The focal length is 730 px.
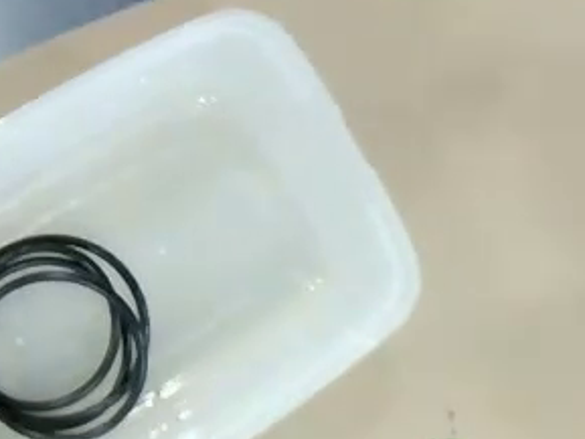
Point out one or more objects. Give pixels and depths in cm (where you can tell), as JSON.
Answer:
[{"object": "cable", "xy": [51, 334]}, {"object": "bin", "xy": [249, 211], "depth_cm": 50.5}]

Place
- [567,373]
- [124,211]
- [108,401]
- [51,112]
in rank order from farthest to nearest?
[567,373] → [124,211] → [108,401] → [51,112]

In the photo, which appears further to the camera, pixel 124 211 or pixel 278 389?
pixel 124 211

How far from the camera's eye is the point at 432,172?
0.563 m

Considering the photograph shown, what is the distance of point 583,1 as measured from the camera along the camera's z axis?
0.631m

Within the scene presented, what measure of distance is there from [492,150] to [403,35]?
11.7 cm

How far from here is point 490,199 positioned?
58.0 cm

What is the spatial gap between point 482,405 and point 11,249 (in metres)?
0.379

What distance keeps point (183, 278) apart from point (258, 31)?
0.177m

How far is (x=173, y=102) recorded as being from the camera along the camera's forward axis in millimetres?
480

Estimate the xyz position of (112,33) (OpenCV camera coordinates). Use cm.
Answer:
(-12.3, -13.1, 49.1)

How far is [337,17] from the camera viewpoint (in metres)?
0.547

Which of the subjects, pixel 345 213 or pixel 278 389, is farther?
pixel 345 213

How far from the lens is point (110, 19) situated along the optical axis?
49.2 centimetres

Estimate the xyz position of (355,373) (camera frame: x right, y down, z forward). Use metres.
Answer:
(0.047, 0.113, 0.533)

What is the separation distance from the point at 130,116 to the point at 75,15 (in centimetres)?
101.4

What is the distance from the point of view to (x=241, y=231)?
50.3cm

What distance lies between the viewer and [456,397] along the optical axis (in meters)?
0.559
